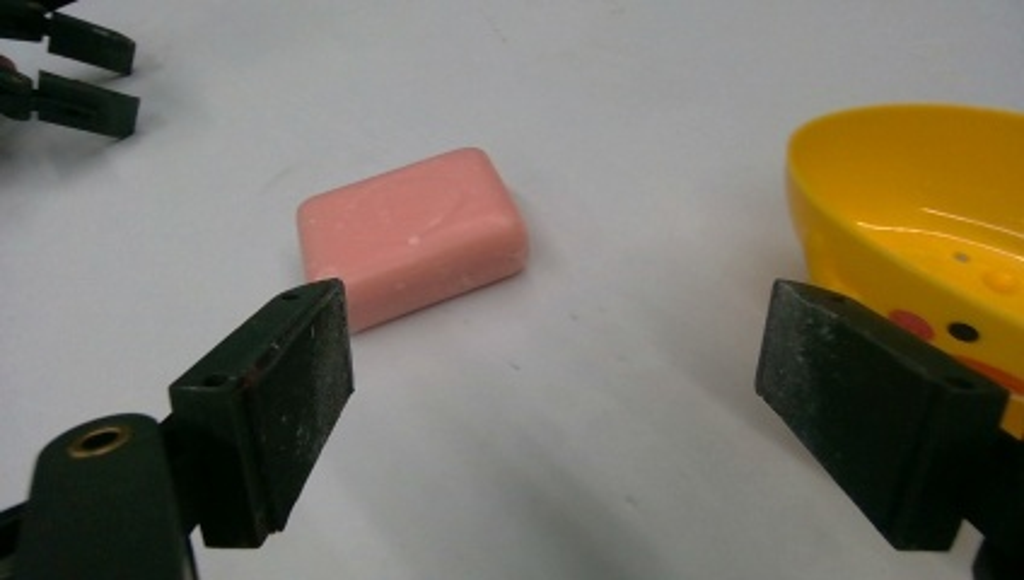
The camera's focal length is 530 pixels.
Q: Measure how far the yellow bowl near x=904, y=170 and the pink soap bar near x=414, y=233 are from each other.
A: About 6.0 in
Q: Looking at the picture, what's the actual width of the pink soap bar?
A: About 2.0 in
Q: Okay, and how long is the pink soap bar?
A: About 2.9 in
